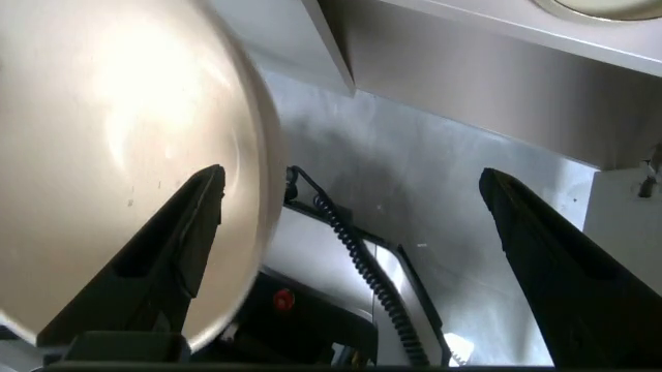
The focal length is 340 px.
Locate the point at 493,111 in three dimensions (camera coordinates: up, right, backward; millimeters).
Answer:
(112, 246, -508)

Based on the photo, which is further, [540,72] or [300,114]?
[300,114]

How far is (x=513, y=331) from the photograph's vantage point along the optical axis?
609mm

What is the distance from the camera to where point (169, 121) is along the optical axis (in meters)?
0.17

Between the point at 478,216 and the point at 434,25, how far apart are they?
341 millimetres

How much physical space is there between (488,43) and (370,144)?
263mm

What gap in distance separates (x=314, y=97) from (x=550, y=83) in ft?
1.34

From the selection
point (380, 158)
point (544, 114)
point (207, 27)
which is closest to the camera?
point (207, 27)

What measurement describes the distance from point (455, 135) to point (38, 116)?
2.008 feet

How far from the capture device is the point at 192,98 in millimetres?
159

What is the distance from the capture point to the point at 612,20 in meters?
0.21

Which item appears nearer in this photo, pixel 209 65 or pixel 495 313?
pixel 209 65

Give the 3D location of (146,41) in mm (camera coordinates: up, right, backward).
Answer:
(60, -76, -140)

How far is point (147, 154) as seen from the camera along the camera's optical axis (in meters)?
0.17

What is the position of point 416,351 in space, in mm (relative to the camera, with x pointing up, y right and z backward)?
(-203, 106, -413)

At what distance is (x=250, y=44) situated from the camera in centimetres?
44.4

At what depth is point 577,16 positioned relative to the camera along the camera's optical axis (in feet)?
0.72

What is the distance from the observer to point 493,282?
2.027 ft

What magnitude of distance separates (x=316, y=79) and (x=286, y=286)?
305 mm

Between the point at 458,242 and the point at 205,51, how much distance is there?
0.59 metres

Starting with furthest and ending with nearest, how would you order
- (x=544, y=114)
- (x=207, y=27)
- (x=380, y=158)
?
(x=380, y=158) → (x=544, y=114) → (x=207, y=27)

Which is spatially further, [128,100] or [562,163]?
[562,163]

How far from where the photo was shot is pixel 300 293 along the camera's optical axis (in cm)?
45.5
